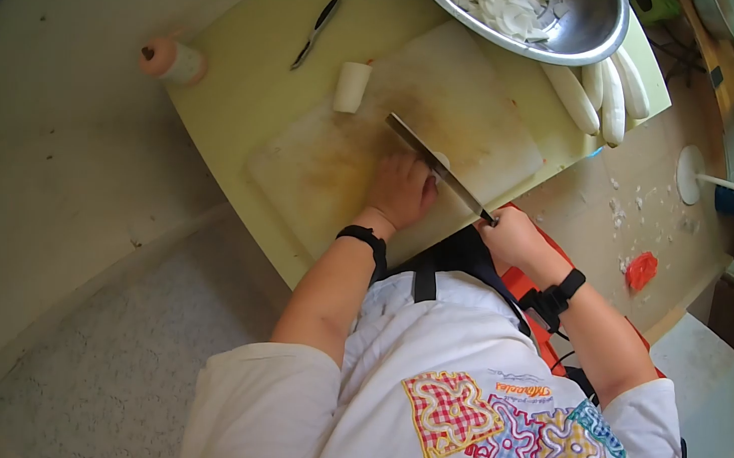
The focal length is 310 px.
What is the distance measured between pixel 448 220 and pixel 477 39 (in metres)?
0.321

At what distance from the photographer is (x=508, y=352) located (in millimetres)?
287

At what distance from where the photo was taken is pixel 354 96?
0.459 metres

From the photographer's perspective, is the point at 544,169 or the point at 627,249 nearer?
the point at 544,169

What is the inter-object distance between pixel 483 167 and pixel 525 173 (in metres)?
0.085

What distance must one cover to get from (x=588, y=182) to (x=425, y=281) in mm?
1378

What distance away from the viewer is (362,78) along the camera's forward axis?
0.448 m

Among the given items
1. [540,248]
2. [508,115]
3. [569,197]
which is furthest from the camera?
[569,197]

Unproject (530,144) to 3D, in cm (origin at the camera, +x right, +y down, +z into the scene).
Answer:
(28.2, -15.5, 47.0)

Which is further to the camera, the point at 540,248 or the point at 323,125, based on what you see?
the point at 323,125

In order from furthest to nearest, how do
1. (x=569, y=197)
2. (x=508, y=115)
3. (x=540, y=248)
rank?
(x=569, y=197), (x=508, y=115), (x=540, y=248)

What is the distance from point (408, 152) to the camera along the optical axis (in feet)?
1.425

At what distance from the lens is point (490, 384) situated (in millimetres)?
221

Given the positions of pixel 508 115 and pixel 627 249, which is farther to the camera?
pixel 627 249

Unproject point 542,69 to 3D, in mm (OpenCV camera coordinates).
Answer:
(305, -297, 433)

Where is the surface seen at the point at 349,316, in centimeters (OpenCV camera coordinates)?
(-2.0, 9.9, 34.0)

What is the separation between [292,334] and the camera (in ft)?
0.938

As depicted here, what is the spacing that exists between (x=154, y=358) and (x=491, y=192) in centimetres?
73.9

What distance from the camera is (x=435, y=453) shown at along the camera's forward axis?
15.4cm

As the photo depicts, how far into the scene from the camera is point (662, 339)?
146.6 centimetres

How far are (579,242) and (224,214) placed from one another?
1.649 meters

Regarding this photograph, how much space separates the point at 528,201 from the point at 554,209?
0.564ft

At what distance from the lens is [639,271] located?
1.383m
